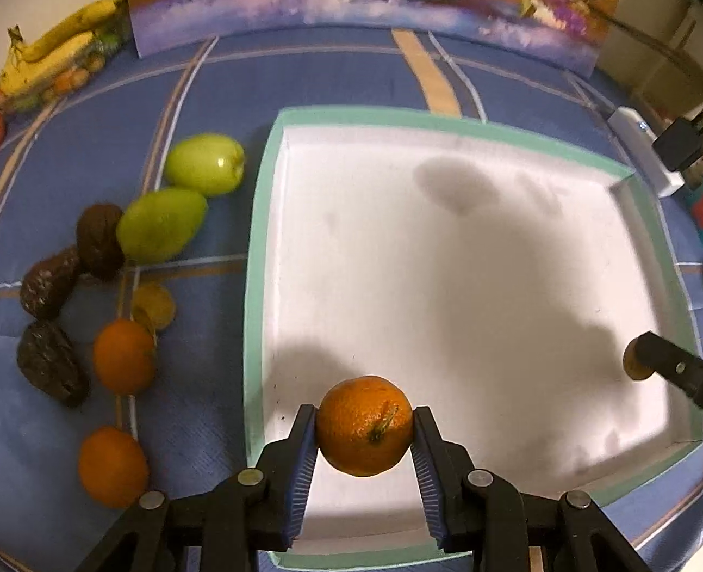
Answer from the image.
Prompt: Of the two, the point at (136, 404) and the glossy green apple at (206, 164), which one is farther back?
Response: That's the glossy green apple at (206, 164).

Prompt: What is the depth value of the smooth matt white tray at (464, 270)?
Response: It's about 175 mm away.

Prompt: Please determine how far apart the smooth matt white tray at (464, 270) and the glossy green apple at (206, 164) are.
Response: approx 151 mm

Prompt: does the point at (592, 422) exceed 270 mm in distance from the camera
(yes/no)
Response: no

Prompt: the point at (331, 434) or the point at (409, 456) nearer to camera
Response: Going with the point at (331, 434).

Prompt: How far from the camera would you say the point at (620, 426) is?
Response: Somewhere near 145 mm.

